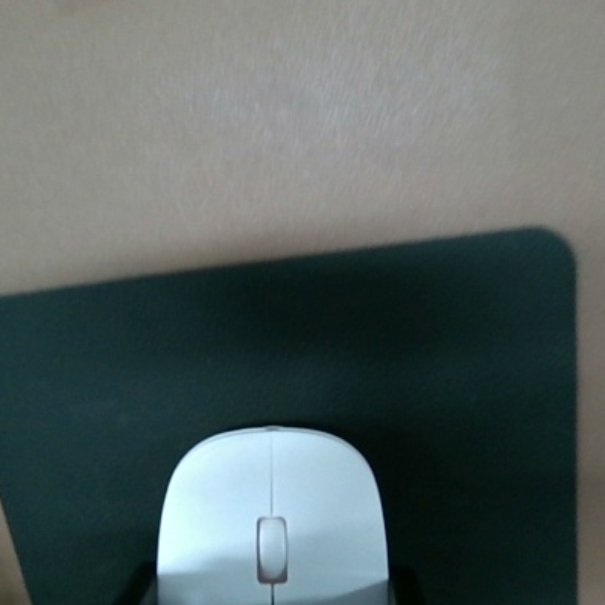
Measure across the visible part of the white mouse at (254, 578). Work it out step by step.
Physical size ≈ 5.7 cm
Edges: (158, 578), (386, 578)
Apparent size = 386 - 158 = 228 px
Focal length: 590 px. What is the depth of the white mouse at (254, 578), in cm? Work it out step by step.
Distance from the camera = focal length · physical size / apparent size = 590 · 5.7 / 228 = 14.8 cm
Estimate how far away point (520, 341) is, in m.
0.150
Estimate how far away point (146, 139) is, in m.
0.140
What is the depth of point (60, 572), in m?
0.173
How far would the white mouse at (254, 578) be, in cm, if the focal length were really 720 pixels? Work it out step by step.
Distance from the camera = focal length · physical size / apparent size = 720 · 5.7 / 228 = 18.0 cm
